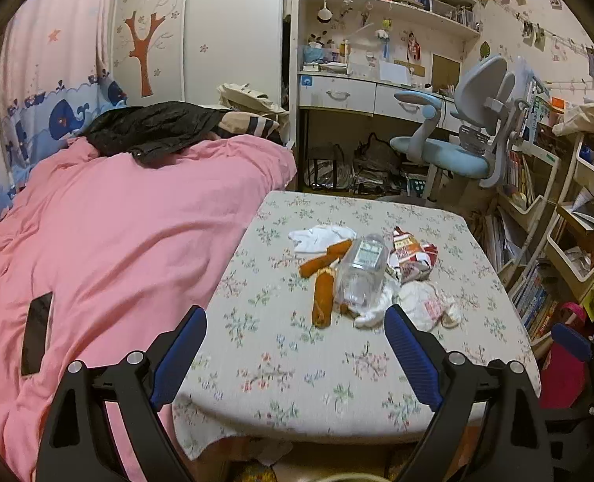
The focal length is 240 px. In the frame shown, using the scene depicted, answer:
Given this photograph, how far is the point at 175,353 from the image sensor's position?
0.244 feet

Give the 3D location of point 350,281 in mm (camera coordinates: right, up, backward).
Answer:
(63, -48, -275)

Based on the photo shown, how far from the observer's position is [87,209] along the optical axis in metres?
0.37

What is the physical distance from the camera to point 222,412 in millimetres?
192

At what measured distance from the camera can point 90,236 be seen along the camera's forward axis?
29.9 cm

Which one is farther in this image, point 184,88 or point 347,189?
point 347,189

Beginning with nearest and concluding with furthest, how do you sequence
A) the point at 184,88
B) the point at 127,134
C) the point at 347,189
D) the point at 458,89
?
the point at 458,89, the point at 127,134, the point at 184,88, the point at 347,189

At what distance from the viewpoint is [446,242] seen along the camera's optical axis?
44.5cm

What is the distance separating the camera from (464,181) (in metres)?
0.94

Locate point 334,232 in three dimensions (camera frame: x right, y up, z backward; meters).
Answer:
(0.069, 0.016, -0.437)

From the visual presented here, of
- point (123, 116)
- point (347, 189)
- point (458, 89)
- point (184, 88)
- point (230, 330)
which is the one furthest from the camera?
point (347, 189)

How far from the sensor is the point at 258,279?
0.35 metres

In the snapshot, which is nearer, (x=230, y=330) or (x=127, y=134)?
(x=230, y=330)

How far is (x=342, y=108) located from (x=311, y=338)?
48.38 inches

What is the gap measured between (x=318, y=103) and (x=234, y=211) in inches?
38.39

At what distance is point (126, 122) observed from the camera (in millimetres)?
829

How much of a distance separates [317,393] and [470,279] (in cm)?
33.9

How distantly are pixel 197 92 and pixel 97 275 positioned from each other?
127.8 centimetres

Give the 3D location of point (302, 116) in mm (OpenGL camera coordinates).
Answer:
(32, 730, -1284)

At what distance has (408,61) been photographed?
128.2 cm

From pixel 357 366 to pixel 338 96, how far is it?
1.27 m

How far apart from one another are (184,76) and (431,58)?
173.2cm

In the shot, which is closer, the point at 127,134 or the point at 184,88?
the point at 127,134
